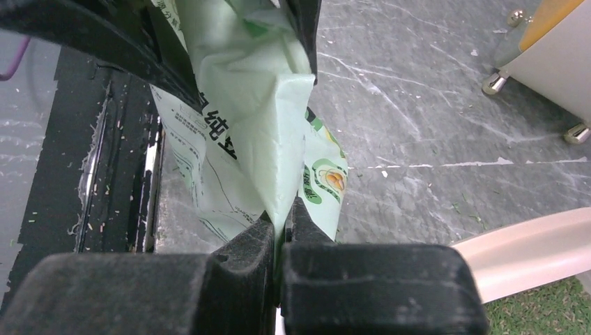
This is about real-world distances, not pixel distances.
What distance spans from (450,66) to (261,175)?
425 mm

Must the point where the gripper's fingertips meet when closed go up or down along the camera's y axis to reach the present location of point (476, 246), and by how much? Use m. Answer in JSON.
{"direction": "down", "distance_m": 0.048}

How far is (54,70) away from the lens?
0.357 meters

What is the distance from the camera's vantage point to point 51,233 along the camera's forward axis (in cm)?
29.0

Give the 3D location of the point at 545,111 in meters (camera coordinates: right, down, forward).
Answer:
(0.349, -0.078, 0.427)

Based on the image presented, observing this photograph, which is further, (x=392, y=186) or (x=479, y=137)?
(x=479, y=137)

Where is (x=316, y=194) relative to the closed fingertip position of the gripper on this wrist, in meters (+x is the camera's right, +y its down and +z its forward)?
(0.015, -0.001, 0.038)

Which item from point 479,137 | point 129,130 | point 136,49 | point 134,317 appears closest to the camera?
point 134,317

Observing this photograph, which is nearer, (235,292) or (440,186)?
(235,292)

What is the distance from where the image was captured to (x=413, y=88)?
0.415 metres

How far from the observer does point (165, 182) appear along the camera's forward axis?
1.072 ft

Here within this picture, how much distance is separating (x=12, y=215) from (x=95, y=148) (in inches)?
3.74

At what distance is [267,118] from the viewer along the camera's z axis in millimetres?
117

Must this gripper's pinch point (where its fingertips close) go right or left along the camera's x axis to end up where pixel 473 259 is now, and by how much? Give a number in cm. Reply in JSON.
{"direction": "right", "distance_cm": 14.0}

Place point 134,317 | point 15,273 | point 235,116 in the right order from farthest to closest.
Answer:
point 15,273 > point 235,116 > point 134,317

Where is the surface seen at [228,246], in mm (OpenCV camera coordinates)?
(-21, 23, 86)

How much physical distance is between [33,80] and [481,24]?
630 mm

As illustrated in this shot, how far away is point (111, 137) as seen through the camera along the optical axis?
1.101 ft

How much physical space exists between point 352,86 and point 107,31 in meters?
0.337

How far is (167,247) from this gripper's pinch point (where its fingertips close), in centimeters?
20.9

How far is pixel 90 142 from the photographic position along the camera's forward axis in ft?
1.078

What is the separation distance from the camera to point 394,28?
0.453 metres

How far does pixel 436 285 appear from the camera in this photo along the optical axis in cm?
3.2

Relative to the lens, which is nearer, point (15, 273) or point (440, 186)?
point (15, 273)

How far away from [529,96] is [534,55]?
13.2 cm

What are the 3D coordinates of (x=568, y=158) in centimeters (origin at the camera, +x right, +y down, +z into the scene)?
(35.8, -1.0, 40.0)

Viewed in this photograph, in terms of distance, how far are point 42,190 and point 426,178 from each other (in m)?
0.419
